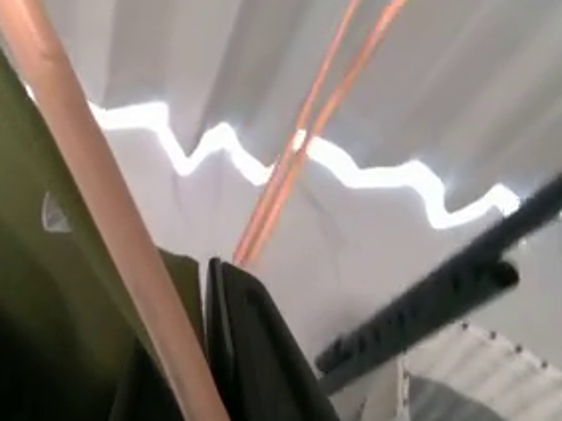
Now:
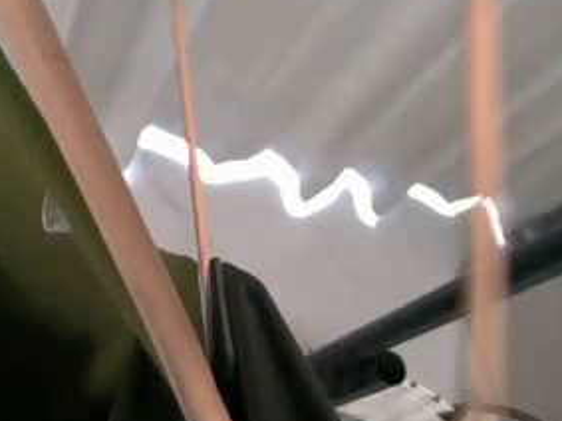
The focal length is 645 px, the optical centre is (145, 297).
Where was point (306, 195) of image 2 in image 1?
[452, 207]
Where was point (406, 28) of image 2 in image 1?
out of view
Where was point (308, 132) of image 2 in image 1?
[456, 145]
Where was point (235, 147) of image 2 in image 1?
[378, 155]
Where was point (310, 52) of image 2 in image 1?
[465, 55]
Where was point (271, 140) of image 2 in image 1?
[417, 150]
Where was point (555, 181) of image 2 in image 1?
out of view
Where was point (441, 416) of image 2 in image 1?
out of view
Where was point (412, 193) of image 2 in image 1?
out of view
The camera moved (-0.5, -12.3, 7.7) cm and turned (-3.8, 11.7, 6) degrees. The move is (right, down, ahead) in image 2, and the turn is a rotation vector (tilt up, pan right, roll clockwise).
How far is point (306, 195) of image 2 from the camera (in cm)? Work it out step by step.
Match in image 1: (452, 207)
Lens distortion: small
Without the rotation = (452, 207) rotated by (3.8, -11.7, -6) degrees = (293, 147)
Parallax in y = 147 − 195 = -48 px
Pixels from centre = 147 − 297 = -150 px
Depth = (focal length × move down − pixels from centre × move ahead) / parallax = (645 × (-12.3) − (-150) × 7.7) / (-48) = (-7933.5 − (-1155)) / (-48) = -6778.5 / (-48) = 141.2 cm
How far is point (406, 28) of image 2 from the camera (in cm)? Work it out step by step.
Match in image 1: out of view, so can't triangulate
Estimated depth ≈ 100.2 cm
